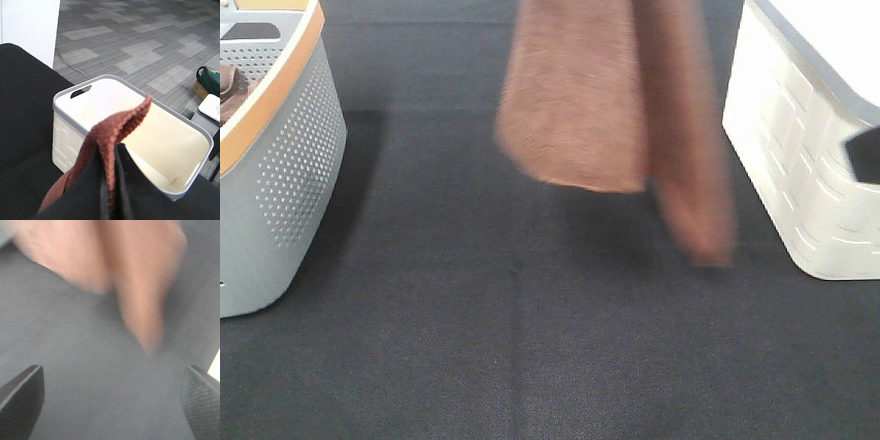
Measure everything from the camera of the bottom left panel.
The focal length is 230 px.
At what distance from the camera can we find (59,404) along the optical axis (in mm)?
388

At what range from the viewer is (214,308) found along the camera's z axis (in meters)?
0.472

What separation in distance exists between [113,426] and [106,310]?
0.212 meters

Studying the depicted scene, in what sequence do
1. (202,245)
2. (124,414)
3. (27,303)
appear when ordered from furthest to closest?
(202,245), (27,303), (124,414)

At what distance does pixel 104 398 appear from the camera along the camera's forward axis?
1.293 ft

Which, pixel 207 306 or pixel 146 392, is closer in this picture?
pixel 146 392

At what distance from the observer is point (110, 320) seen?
453 millimetres

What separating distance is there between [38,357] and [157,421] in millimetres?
232

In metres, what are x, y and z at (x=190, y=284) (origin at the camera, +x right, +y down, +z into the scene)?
(0.175, -0.098, 0.493)

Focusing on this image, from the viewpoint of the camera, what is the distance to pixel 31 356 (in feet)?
1.372

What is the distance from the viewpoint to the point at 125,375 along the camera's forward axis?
41.1cm

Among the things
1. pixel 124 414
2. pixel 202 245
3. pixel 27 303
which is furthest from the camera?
pixel 202 245

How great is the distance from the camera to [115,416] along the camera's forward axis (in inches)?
15.11

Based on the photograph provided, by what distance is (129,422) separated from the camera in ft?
1.249

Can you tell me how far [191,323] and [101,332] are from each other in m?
0.180

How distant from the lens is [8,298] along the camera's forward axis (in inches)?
18.18

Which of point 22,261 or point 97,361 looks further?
point 22,261

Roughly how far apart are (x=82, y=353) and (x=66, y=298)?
0.122 meters

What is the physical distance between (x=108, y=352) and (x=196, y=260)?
29.9 centimetres

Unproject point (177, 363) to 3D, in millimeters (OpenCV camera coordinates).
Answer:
(125, 62, 423)

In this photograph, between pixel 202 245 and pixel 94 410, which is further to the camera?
pixel 202 245

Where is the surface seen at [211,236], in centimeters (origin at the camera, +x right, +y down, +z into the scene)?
(24.6, -22.6, 55.1)

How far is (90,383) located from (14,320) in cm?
19.1
